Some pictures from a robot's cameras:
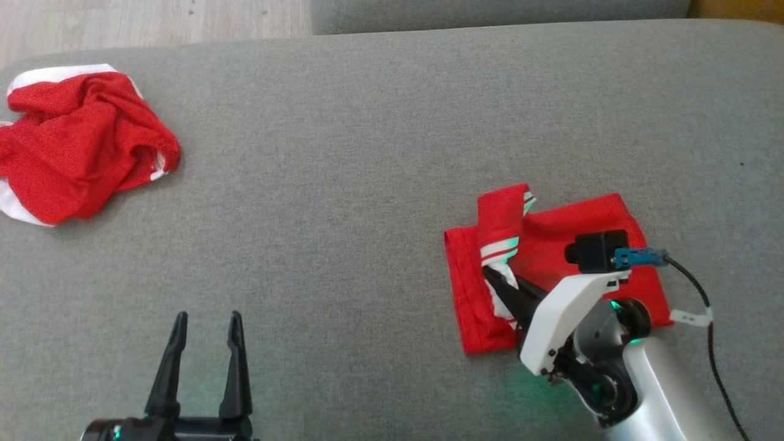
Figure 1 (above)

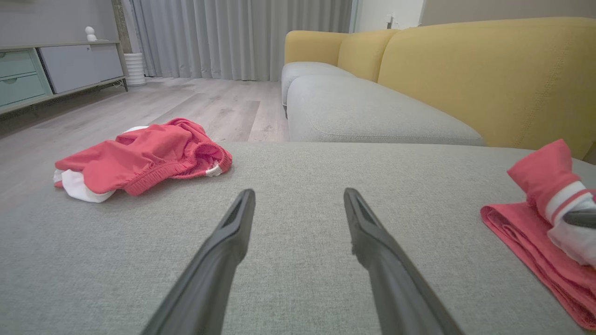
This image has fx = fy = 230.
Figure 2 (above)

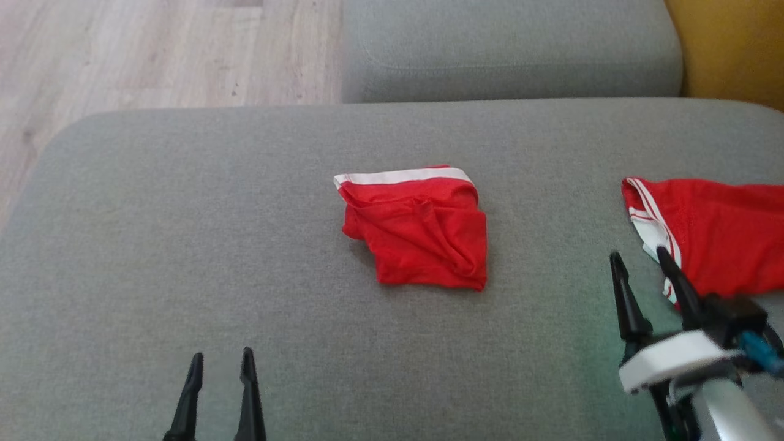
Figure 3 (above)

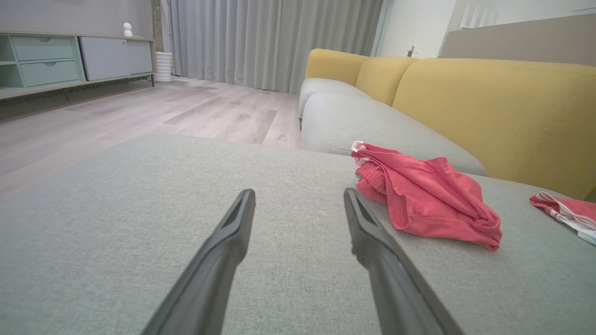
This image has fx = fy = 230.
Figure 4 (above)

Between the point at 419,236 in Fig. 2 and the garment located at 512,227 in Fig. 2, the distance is 9.5 centimetres.
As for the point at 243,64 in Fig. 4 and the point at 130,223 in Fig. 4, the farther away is the point at 243,64 in Fig. 4.
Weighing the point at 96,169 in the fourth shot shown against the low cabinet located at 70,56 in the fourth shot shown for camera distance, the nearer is the point at 96,169 in the fourth shot shown.
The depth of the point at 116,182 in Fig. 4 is 29.4 centimetres.
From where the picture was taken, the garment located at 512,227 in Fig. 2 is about 22.0 centimetres away.
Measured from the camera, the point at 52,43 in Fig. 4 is 139.1 centimetres away.
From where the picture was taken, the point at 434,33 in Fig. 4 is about 176.1 centimetres away.
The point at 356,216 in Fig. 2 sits 8.8 centimetres from the camera.
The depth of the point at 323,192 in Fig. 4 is 32.2 centimetres.
